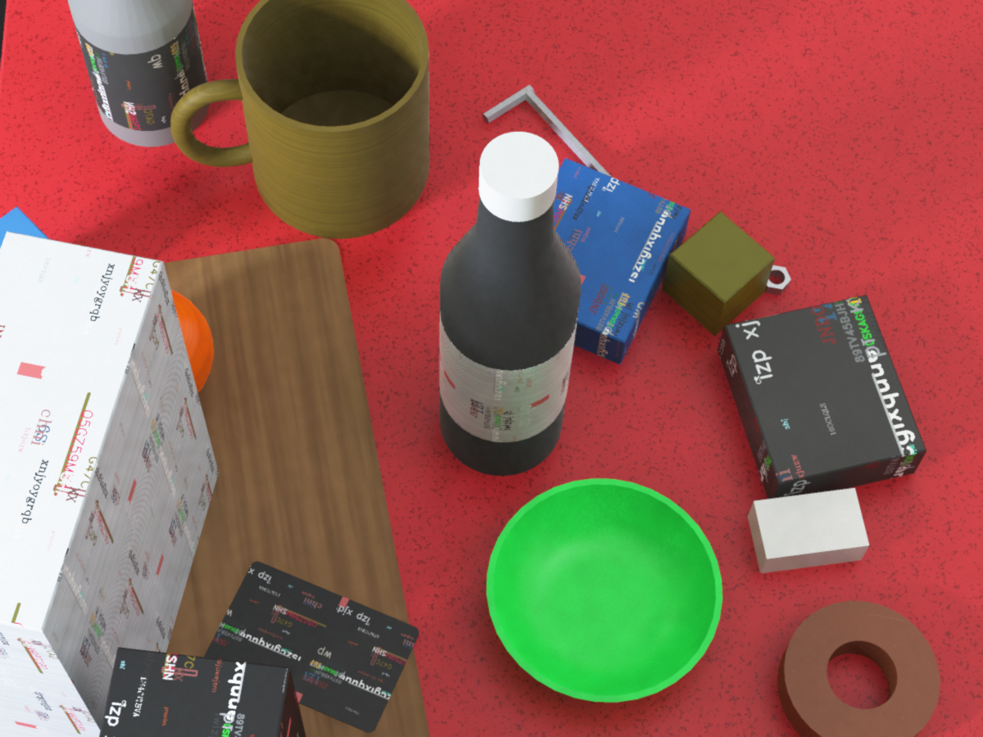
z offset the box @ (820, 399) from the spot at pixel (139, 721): 22 cm
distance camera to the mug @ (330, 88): 100 cm
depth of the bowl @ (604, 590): 89 cm
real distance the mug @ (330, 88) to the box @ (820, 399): 31 cm
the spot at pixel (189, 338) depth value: 89 cm
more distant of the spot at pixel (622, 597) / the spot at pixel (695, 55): the spot at pixel (695, 55)
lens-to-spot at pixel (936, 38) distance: 104 cm
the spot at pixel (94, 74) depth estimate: 95 cm
